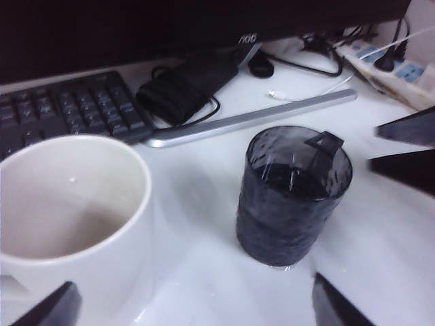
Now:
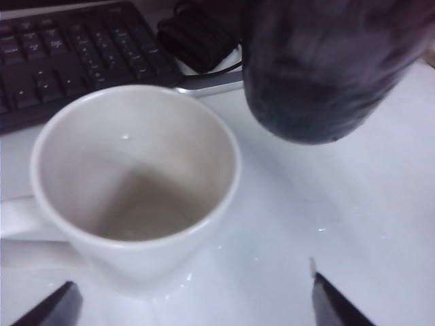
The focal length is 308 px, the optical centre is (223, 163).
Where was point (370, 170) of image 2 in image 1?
hidden
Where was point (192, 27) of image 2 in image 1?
[165, 87]
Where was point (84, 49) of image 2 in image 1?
[68, 112]
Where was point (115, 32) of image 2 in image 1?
[98, 97]
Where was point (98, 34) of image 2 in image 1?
[83, 99]
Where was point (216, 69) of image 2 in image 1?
[189, 121]
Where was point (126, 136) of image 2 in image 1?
[73, 179]
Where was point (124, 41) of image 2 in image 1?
[104, 104]
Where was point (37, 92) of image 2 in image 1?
hidden
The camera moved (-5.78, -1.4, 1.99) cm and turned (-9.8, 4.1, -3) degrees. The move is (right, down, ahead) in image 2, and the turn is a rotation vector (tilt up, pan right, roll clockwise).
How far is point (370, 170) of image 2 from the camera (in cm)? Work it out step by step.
Same point in image 1: hidden, so can't triangulate
Depth ≈ 31.3 cm
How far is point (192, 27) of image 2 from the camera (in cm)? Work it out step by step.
Same point in image 1: (165, 87)
Lens distortion: small
Corrected for the turn = (165, 87) rotated by (9.8, -4.1, 3) degrees = (143, 22)
Parallax in x = 143 - 192 = -49 px
Pixels from centre = 143 - 223 = -80 px
Depth = (focal length · move right - pixels from centre · move ahead) / parallax = (308 · (-5.78) - (-80) · 1.99) / (-49) = (-1780.24 - (-159.2)) / (-49) = -1621.04 / (-49) = 33.1 cm
